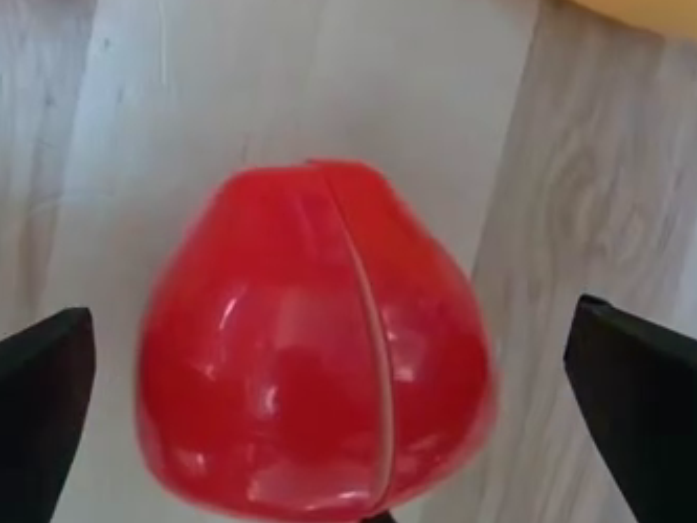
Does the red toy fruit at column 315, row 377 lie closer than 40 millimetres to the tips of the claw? yes
